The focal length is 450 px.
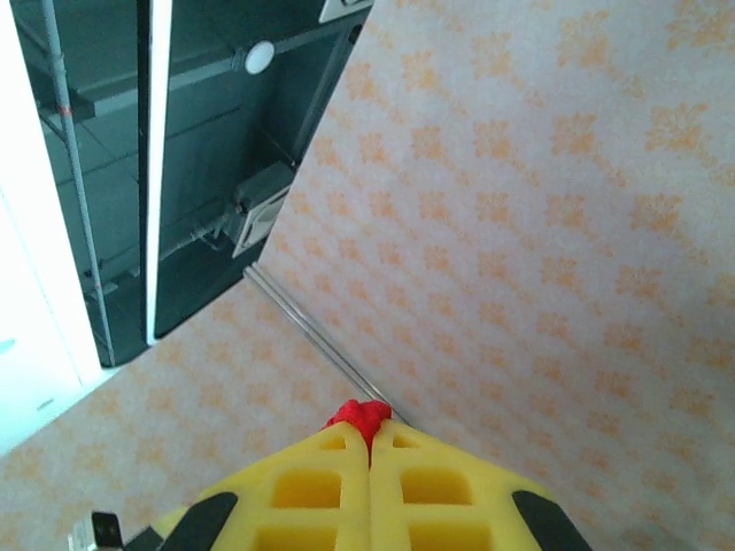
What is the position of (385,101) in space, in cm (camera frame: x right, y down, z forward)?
(1.8, -23.0, 60.6)

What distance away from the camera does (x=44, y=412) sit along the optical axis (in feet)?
11.821

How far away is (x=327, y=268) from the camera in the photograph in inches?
35.40

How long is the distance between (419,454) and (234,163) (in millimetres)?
4601

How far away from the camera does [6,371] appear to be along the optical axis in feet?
8.998

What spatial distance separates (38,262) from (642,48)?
263.0 cm

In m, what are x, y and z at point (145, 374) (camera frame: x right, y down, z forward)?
(-0.440, 0.200, 0.866)

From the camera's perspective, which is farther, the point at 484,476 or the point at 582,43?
the point at 582,43

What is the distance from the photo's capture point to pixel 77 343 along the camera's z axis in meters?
3.218

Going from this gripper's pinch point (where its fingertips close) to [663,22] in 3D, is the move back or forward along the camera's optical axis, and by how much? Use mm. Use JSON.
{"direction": "forward", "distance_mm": 300}

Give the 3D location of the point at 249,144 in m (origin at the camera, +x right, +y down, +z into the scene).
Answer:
(-1.175, -1.226, 4.297)

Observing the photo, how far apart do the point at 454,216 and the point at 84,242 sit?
2844mm

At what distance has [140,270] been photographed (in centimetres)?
320.6

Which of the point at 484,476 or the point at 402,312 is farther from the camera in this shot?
the point at 402,312

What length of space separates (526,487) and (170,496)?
90.0 centimetres

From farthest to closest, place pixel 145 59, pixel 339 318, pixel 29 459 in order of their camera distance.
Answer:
pixel 145 59
pixel 339 318
pixel 29 459

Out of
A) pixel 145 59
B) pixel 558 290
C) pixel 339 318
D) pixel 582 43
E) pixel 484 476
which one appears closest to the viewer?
pixel 484 476

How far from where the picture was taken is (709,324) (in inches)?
20.42

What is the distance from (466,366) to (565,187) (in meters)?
0.401

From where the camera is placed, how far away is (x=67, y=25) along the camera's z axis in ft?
7.534

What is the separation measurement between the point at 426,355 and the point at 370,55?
1.771ft

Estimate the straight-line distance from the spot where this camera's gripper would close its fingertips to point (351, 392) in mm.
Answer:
964

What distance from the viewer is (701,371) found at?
557mm

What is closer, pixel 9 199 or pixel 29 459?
pixel 29 459

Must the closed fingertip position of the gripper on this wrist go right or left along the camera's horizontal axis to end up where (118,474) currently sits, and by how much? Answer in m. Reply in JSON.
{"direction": "left", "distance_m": 0.443}

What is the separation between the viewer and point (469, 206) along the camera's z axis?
24.56 inches

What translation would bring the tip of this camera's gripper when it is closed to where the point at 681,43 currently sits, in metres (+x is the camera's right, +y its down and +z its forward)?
(0.274, -0.238, 0.301)
